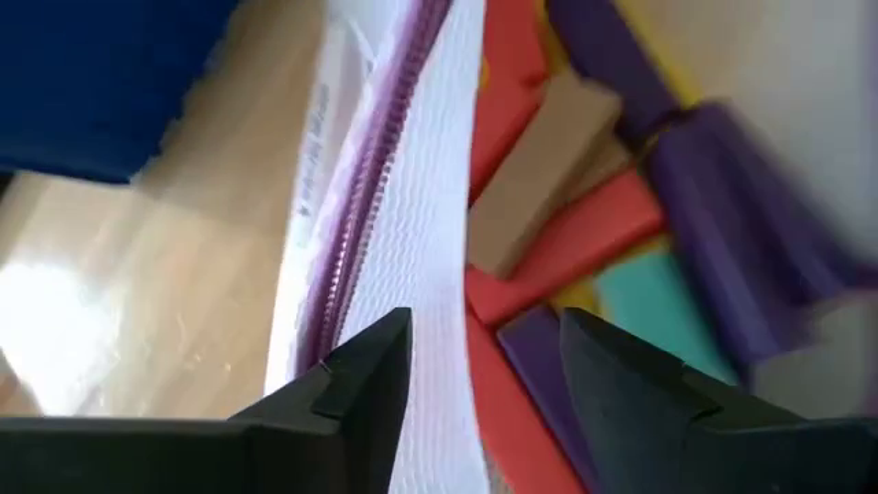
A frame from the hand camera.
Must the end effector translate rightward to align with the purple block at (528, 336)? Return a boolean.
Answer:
true
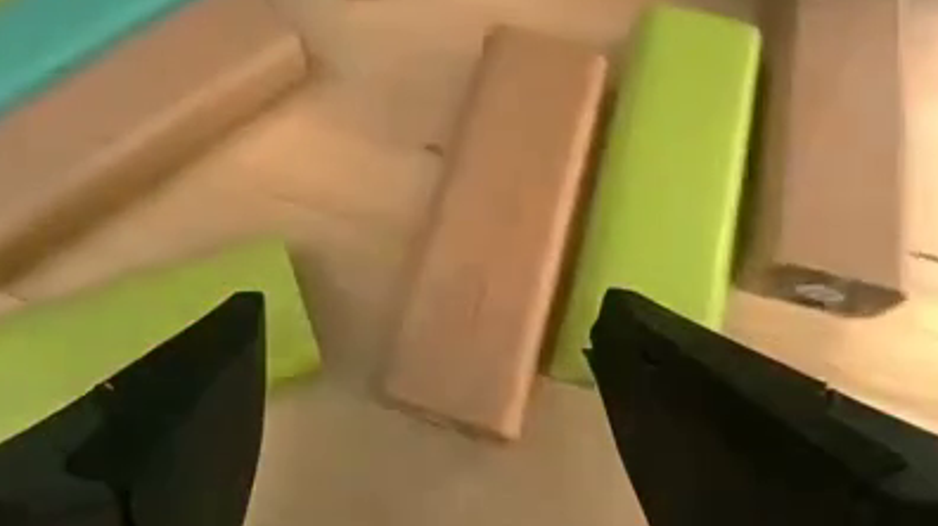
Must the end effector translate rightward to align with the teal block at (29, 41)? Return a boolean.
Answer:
false
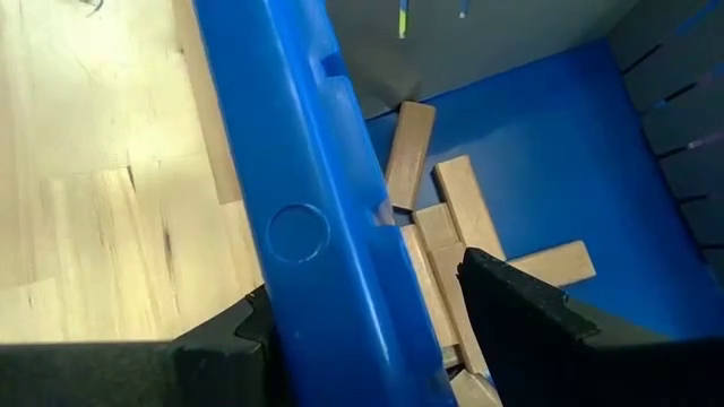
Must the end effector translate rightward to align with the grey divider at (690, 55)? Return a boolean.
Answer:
true
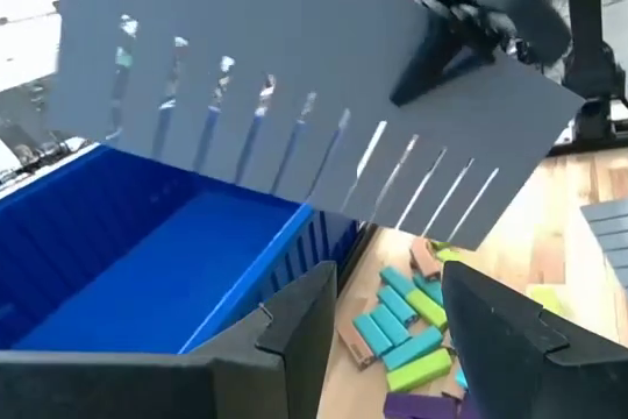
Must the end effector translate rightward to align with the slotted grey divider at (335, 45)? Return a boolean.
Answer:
false
